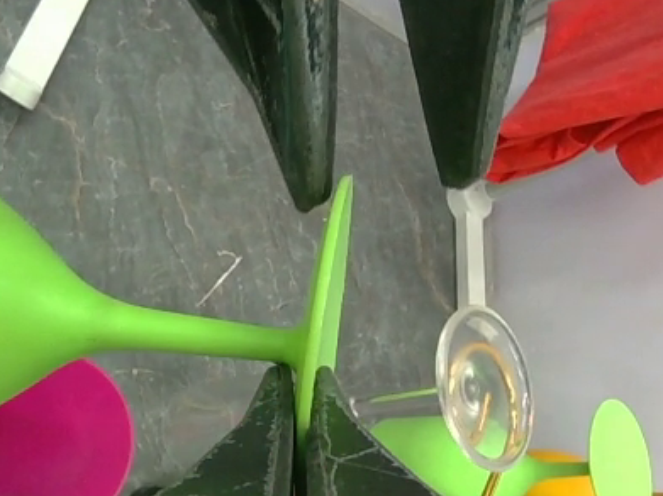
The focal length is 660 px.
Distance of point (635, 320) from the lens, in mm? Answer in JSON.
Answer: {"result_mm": 699}
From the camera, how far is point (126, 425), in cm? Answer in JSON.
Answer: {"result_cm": 30.5}
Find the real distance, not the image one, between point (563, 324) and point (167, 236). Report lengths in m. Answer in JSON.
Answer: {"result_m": 0.463}
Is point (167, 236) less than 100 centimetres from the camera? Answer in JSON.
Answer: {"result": true}
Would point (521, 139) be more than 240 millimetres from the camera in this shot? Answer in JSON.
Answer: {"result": true}
